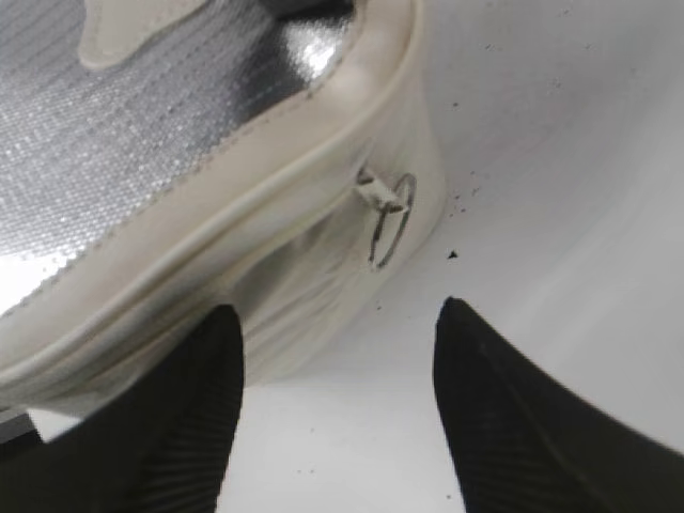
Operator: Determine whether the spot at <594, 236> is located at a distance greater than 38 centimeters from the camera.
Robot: No
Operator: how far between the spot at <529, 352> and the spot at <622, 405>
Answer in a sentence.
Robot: The spot at <622, 405> lies at a distance from the spot at <529, 352> of about 3.4 centimeters.
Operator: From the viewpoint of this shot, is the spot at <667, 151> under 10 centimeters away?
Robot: No
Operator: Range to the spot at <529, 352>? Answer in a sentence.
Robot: The camera is separated from the spot at <529, 352> by 19.2 centimeters.
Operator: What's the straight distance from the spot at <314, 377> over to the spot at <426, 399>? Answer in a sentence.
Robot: The Euclidean distance from the spot at <314, 377> to the spot at <426, 399> measures 4.5 centimeters.
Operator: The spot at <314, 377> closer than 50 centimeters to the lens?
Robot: Yes
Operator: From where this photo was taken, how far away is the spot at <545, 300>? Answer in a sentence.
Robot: The photo places the spot at <545, 300> at a depth of 19.4 centimeters.
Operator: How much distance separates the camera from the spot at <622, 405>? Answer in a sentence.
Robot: The spot at <622, 405> is at a depth of 18.0 centimeters.
